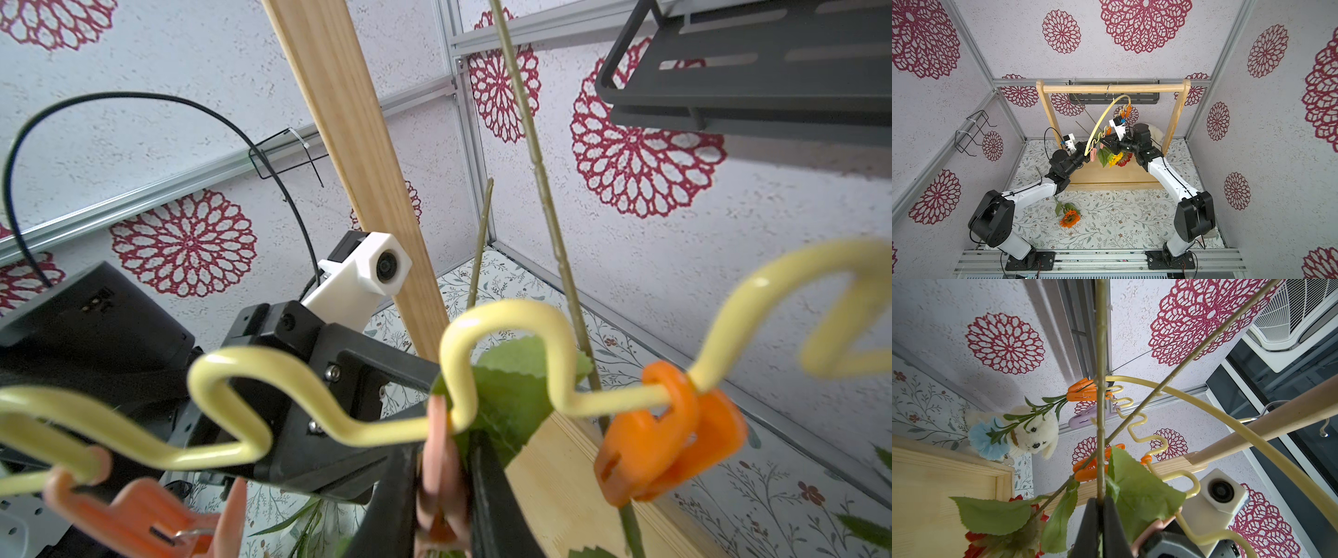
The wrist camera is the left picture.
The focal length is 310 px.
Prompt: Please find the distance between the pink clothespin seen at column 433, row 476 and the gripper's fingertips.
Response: 0.7 inches.

